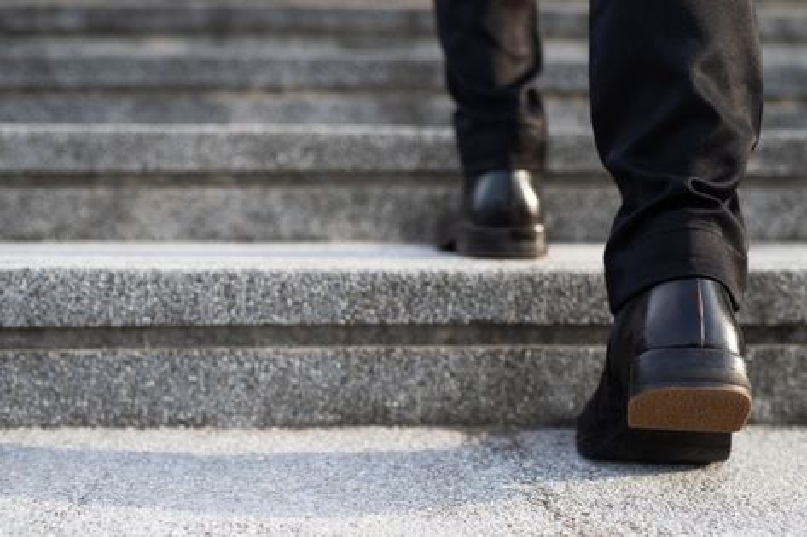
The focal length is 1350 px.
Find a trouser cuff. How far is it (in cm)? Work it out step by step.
Pixel: (674, 263)
Edge pixels: (606, 270), (746, 256)
Size in pixels = √((746 − 606)² + (270 − 256)²) = 141 px
Actual size ≈ 9.3 cm
Distance from the camera = focal length × actual size / size in pixels = 1350 × 9.3 / 141 = 89.0 cm
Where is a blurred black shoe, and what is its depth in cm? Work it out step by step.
Pixel: (502, 217)
Edge pixels: (487, 256), (519, 171)
Size in pixels = √((519 − 487)² + (256 − 171)²) = 91 px
Actual size ≈ 7.8 cm
Distance from the camera = focal length × actual size / size in pixels = 1350 × 7.8 / 91 = 115.7 cm
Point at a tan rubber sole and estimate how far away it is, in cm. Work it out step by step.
Pixel: (691, 409)
Edge pixels: (628, 411), (749, 408)
Size in pixels = √((749 − 628)² + (411 − 408)²) = 121 px
Actual size ≈ 7.9 cm
Distance from the camera = focal length × actual size / size in pixels = 1350 × 7.9 / 121 = 88.1 cm
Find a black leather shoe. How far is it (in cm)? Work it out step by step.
Pixel: (669, 379)
Edge pixels: (632, 459), (717, 282)
Size in pixels = √((717 − 632)² + (459 − 282)²) = 196 px
Actual size ≈ 12.9 cm
Distance from the camera = focal length × actual size / size in pixels = 1350 × 12.9 / 196 = 88.9 cm
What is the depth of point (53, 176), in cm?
133.5
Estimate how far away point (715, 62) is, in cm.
88.8
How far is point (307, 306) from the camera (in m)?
1.078
